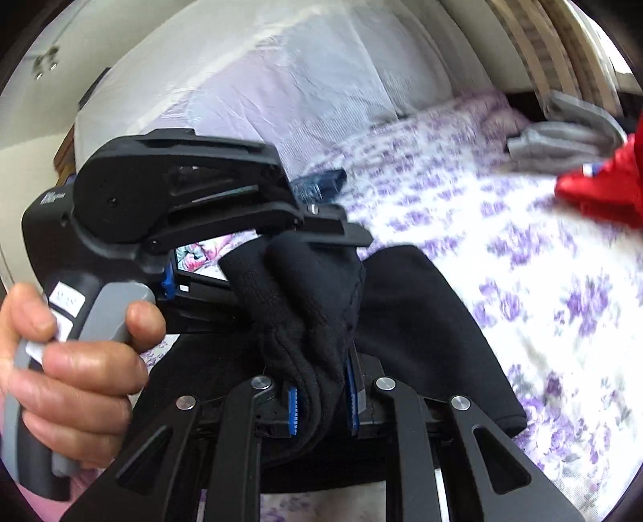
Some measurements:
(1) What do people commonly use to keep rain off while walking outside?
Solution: An umbrella
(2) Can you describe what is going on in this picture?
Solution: A gripper's jaws reach in from the bottom of the view over a bed with a floral sheet, and a hand holds another gripper device at the left. Dark fabric is bunched up between the grippers. More cloth items and a pillow lie further back on the bed.
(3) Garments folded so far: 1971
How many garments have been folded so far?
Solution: 1971 garments
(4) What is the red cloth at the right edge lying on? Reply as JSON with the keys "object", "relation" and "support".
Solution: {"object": "red cloth", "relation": "on", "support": "bed with a purple and white floral sheet"}
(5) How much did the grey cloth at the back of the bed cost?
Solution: The photo can't show its price.
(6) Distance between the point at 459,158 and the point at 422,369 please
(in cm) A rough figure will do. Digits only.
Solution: 56
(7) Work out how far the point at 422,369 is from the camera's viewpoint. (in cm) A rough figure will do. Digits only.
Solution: 11
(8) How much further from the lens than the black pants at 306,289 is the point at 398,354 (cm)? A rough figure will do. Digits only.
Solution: 3
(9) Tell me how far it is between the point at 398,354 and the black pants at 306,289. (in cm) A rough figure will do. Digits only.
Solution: 7
